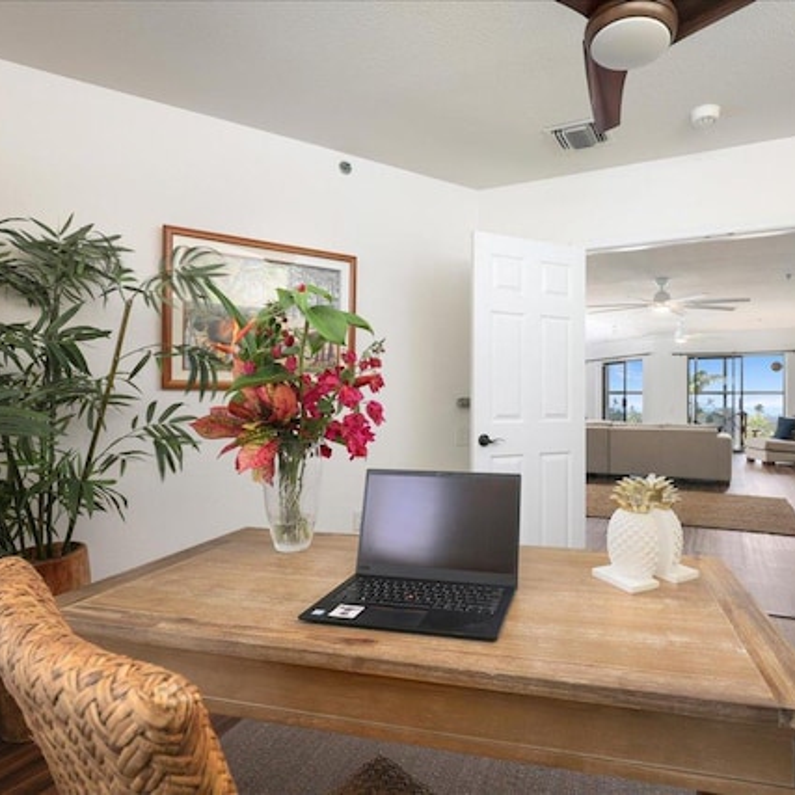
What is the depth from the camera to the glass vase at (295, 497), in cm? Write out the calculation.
Opposite edges: (307, 453), (295, 552)
Physical span parallel to the image plane ≈ 24.7 cm
Span in pixels = √((307 - 295)² + (552 - 453)²) = 100 px
Focal length ≈ 540 px
Depth = focal length × physical span / span in pixels = 540 × 24.7 / 100 = 133.4 cm
